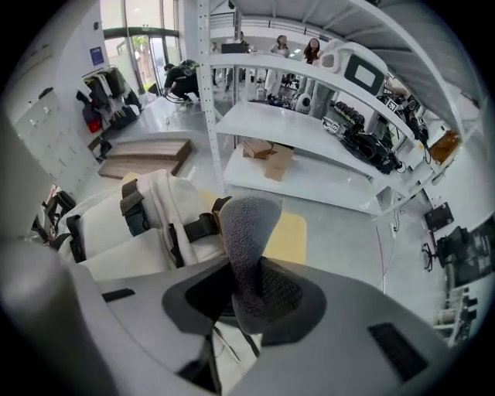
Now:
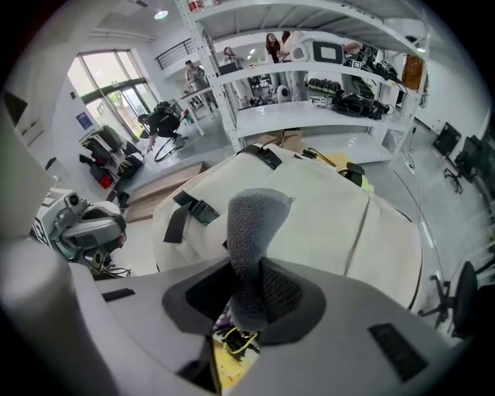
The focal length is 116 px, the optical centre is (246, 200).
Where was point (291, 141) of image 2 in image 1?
[280, 156]
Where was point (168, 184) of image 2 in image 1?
[147, 151]
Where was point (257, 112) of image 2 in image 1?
[258, 110]
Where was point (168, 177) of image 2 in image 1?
[152, 143]
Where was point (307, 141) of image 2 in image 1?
[300, 160]
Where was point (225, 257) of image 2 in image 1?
on the gripper
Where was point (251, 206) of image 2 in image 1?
moved
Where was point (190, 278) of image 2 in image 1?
on the gripper
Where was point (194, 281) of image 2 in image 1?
on the gripper
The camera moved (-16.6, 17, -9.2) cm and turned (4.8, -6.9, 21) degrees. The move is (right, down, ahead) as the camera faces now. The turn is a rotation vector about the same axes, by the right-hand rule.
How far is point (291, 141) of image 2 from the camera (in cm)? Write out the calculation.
Same point in image 1: (280, 156)
Lens distortion: too large to triangulate
Depth ≈ 90.3 cm
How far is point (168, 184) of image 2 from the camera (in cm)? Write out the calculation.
Same point in image 1: (147, 151)
Lens distortion: too large to triangulate
Depth ≈ 150.4 cm
